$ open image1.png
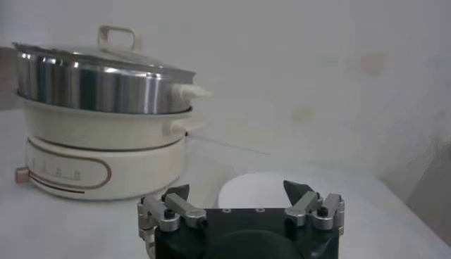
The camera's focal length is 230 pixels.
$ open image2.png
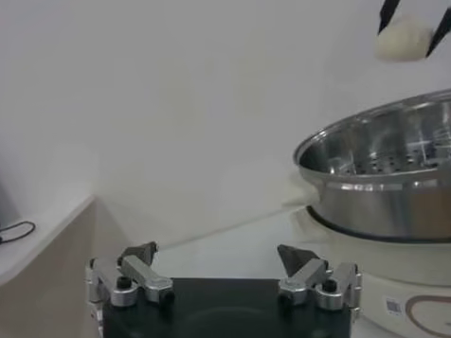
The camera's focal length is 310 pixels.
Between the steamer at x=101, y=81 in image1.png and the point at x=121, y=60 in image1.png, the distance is 4 cm.
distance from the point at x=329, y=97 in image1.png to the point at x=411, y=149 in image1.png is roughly 28 cm
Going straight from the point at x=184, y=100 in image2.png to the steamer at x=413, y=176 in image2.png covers 53 cm.
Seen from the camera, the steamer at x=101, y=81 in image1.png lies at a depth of 31 cm.
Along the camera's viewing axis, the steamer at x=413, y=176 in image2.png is 28 cm out.
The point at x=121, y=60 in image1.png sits 32 cm from the camera.
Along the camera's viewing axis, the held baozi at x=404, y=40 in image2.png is 41 cm out.
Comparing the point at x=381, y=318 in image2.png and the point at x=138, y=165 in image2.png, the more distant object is the point at x=138, y=165 in image2.png.
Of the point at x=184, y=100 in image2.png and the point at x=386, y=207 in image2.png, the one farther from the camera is the point at x=184, y=100 in image2.png.
